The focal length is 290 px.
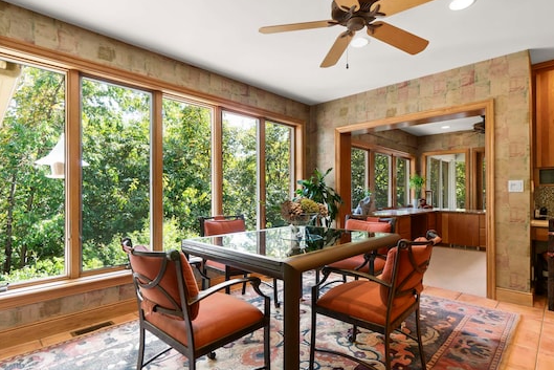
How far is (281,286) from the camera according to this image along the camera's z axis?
3.51 metres

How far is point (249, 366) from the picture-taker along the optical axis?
194 cm

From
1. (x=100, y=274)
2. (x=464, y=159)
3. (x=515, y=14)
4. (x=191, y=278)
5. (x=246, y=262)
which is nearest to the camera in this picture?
(x=191, y=278)

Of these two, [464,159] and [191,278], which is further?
[464,159]

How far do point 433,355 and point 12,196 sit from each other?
138 inches

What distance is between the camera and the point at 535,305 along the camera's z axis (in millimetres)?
2938

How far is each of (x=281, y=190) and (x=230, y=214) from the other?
1.05m

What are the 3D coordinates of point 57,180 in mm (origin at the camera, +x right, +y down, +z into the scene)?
(-1955, -34, 2643)

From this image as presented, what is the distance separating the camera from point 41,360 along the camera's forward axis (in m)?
2.08

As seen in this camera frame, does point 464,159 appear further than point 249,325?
Yes

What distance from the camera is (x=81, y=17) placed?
253cm

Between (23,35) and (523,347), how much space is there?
462 cm

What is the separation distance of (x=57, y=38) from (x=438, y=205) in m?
7.90

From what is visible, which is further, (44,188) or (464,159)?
(464,159)

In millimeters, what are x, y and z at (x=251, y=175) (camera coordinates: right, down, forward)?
(-361, -133, 4269)

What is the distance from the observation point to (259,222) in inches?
169

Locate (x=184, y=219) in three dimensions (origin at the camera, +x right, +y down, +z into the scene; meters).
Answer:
(-1.09, 0.42, 3.49)

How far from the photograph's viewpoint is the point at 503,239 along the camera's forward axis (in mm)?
3095

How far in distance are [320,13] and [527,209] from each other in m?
2.85

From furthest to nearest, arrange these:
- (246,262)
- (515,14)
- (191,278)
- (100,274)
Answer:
(100,274)
(515,14)
(246,262)
(191,278)

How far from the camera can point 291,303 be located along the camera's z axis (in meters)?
1.46

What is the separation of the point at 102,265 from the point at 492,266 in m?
4.10

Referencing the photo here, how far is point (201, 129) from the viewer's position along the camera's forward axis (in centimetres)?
371
